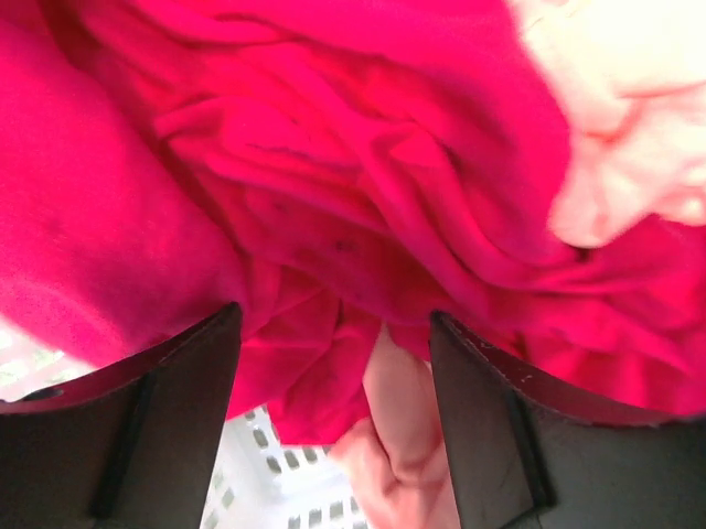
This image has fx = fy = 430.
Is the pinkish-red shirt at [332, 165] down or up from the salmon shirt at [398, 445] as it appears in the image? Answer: Up
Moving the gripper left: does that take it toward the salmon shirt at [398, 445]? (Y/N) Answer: N
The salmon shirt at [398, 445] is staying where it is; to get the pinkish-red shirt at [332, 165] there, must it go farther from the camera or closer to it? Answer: Farther
